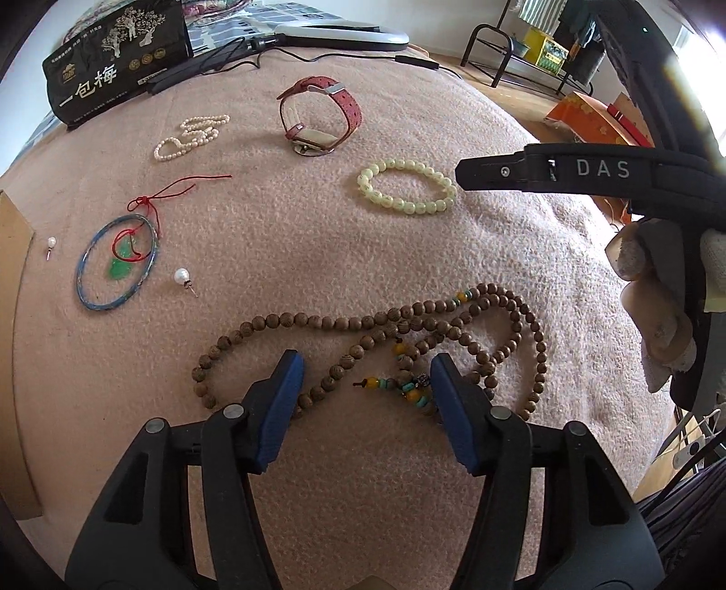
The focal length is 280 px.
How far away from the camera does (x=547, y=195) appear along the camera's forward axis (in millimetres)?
219

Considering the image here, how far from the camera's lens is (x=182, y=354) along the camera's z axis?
0.110m

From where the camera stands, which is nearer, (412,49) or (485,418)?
(485,418)

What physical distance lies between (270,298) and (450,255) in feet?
0.338

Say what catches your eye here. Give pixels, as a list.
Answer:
- brown wooden bead necklace (363, 324)

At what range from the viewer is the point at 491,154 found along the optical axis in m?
0.225

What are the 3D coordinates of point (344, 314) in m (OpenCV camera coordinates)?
(-0.009, 0.013, 0.133)

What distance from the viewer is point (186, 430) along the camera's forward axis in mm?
64

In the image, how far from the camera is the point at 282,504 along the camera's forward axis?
89 millimetres

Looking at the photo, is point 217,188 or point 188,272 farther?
point 217,188

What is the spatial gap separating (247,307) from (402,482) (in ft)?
0.358

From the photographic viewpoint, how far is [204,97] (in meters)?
0.216

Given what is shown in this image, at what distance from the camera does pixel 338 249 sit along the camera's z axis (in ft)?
0.487

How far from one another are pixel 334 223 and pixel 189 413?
0.126m

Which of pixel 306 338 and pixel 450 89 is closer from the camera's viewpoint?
pixel 306 338

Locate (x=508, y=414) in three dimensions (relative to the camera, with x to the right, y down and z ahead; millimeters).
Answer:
(43, 39, 70)

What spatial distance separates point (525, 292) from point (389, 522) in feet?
0.496

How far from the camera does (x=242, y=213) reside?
0.150 m
